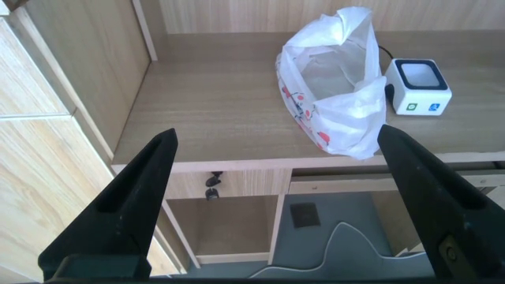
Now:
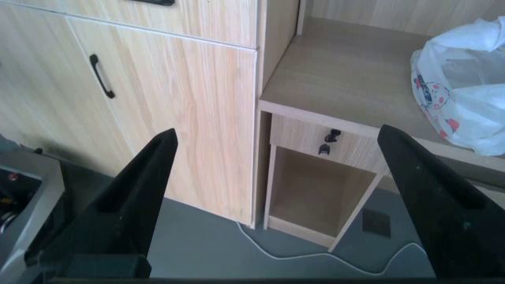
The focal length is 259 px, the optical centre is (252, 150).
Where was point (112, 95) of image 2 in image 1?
out of view
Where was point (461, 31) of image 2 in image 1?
[312, 29]
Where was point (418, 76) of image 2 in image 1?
[284, 85]
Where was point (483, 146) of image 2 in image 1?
[355, 154]
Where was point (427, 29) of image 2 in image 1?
[286, 26]
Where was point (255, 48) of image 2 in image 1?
[69, 113]
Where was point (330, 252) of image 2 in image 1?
[270, 264]
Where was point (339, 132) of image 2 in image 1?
[221, 172]
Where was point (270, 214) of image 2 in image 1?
[196, 254]
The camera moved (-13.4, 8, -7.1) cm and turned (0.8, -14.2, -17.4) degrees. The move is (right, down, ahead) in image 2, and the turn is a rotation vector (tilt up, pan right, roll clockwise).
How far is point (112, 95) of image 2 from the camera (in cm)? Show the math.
In image 1: out of view, so can't triangulate
Estimated depth ~ 66.7 cm
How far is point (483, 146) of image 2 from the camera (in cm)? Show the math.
In image 1: (355, 154)
Lens distortion: small
Without the rotation = (355, 154) rotated by (-0.8, 14.2, 17.4) degrees = (431, 204)
Parallax in y = 204 - 146 = 58 px
Pixels from centre = 204 - 150 = 54 px
Depth = (focal length * move down - pixels from centre * move ahead) / parallax = (259 * 8 - 54 * (-7.1)) / 58 = (2072 - (-383.4)) / 58 = 2455.4 / 58 = 42.3 cm
